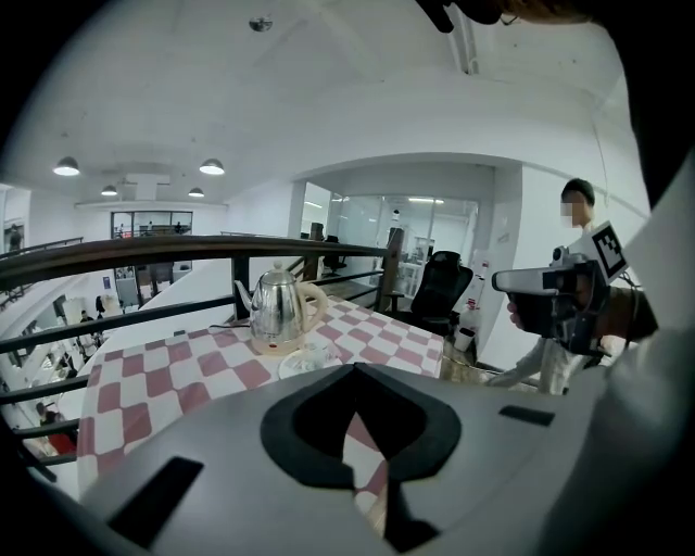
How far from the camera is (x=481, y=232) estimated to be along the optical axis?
2571mm

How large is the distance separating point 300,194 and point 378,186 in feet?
5.825

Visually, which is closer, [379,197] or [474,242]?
[474,242]

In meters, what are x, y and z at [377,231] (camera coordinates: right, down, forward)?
(0.692, -1.221, 3.971)

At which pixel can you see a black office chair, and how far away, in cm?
[440,285], 134.1 cm

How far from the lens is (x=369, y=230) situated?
13.362 ft

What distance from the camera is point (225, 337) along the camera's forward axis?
41.0 cm

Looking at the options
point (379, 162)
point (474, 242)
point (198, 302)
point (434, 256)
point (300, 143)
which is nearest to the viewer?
point (198, 302)

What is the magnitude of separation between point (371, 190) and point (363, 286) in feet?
7.676

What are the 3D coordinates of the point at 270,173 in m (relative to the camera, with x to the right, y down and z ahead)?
(-1.694, -2.319, 2.964)

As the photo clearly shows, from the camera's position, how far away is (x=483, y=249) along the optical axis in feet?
8.279

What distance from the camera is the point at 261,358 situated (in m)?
0.368

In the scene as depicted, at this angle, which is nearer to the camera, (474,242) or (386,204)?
(474,242)

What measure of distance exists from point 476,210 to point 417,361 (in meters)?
3.707

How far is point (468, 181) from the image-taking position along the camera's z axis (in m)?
2.473

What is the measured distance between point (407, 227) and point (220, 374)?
3.931 m

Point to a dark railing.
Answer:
(162, 250)

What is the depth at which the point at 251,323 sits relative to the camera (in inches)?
15.39

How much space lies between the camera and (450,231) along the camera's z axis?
3.119 meters
